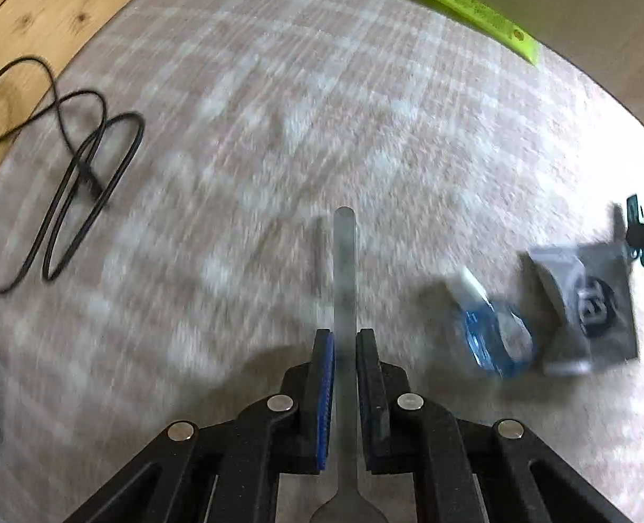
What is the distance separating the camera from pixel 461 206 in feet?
0.470

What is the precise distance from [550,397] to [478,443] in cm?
10.7

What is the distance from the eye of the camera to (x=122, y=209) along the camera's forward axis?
135mm

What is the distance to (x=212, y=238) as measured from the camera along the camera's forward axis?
0.134 m

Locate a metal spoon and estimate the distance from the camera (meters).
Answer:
(345, 276), 0.134 meters

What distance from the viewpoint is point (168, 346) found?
12.4 cm

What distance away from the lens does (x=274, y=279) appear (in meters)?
0.132

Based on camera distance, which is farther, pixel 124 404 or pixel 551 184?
pixel 551 184

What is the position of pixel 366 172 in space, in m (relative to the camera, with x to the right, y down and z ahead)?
(0.020, -0.041, 0.144)

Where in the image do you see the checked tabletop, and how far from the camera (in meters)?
(256, 118), 0.148 meters

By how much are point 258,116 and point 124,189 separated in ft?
0.250

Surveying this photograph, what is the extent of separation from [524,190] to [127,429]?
23.2cm

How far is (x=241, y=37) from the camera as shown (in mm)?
161

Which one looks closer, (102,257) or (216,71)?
(102,257)

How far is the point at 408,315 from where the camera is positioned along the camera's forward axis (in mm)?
131

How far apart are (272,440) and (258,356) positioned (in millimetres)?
63

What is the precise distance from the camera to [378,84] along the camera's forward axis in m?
0.156

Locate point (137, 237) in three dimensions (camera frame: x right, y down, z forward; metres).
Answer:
(-0.085, -0.010, 0.133)

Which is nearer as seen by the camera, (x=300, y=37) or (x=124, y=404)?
(x=124, y=404)
